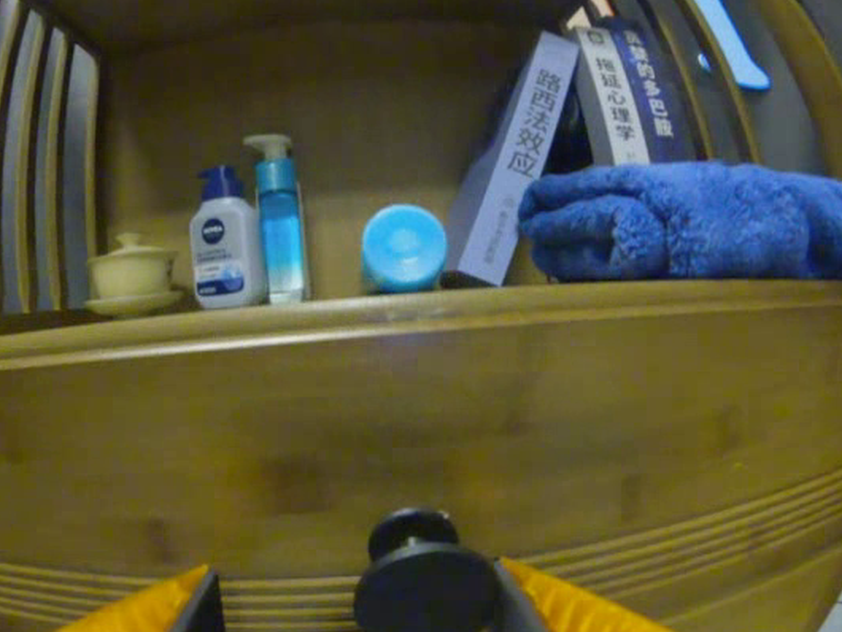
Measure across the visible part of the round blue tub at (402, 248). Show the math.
Real size ≈ 3.0 cm
Edge pixels: (361, 248), (445, 248)
Size in the image = 445 − 361 = 84 px
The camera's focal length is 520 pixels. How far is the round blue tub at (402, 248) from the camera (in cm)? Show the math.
Depth = focal length × real size / size in the image = 520 × 3.0 / 84 = 18.6 cm
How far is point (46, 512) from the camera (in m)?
0.159
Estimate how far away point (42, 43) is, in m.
0.305
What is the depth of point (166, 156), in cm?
47.7
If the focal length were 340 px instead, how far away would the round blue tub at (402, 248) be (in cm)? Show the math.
Depth = focal length × real size / size in the image = 340 × 3.0 / 84 = 12.1 cm
